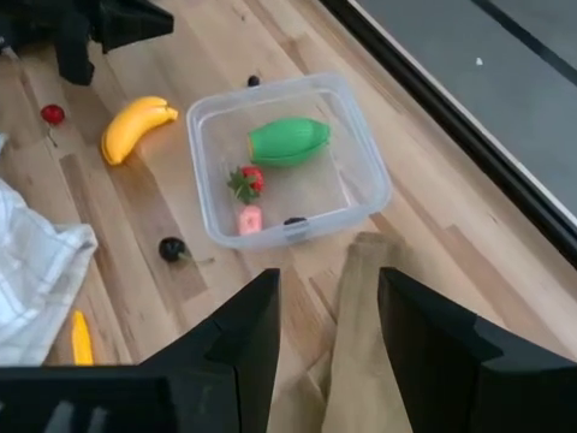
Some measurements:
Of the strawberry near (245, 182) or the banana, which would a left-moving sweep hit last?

the banana

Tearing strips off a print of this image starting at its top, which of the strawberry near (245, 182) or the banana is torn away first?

the banana

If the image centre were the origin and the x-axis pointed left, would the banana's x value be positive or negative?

positive

